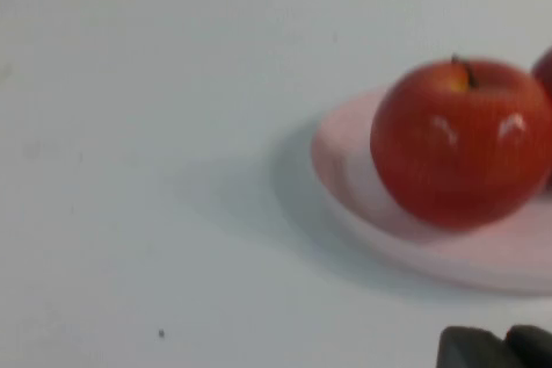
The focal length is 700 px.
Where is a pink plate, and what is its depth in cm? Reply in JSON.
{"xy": [542, 250], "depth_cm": 32.3}
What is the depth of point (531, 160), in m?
0.293
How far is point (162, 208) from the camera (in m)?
0.358
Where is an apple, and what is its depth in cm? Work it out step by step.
Position in the image: (466, 131)
Opposite edges: (428, 63), (504, 215)
Size in the image = √((504 − 428)² + (215 − 63)²) = 170 px
Actual size ≈ 7.6 cm
Distance = focal length × actual size ÷ size in the image = 700 × 7.6 ÷ 170 = 31.3 cm
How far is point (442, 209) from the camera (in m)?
0.309
